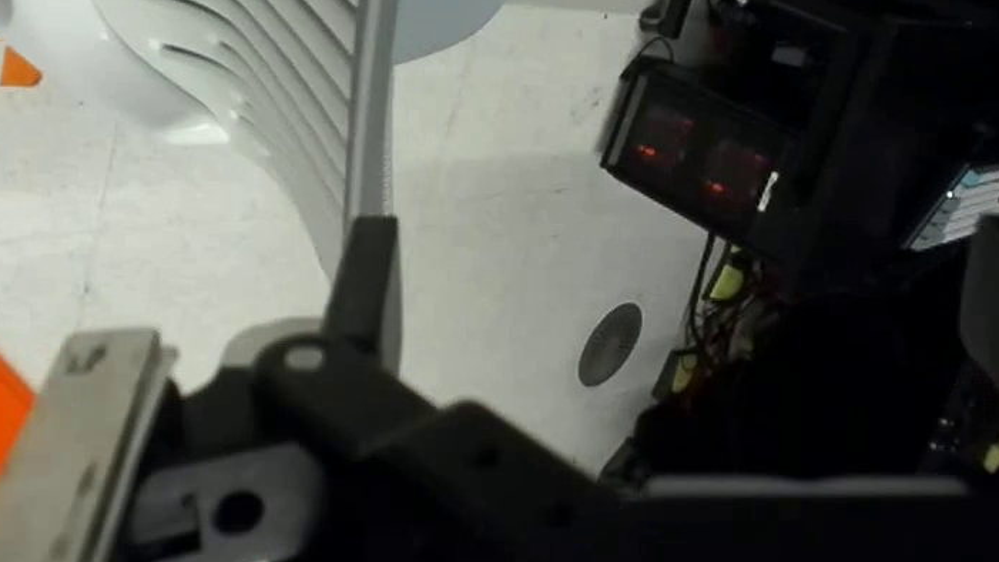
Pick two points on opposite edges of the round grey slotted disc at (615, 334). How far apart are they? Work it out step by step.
Physical size ≈ 22.4 cm
Edges: (585, 385), (635, 303)
Size in the image = sqrt((635 - 585)^2 + (385 - 303)^2) = 96 px
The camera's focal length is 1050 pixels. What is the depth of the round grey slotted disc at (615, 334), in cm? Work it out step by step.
Depth = focal length * physical size / size in the image = 1050 * 22.4 / 96 = 245.0 cm
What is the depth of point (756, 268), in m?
2.60
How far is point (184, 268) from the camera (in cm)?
149.6
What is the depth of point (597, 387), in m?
2.49
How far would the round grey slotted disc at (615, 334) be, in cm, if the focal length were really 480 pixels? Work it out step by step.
Depth = focal length * physical size / size in the image = 480 * 22.4 / 96 = 112.0 cm
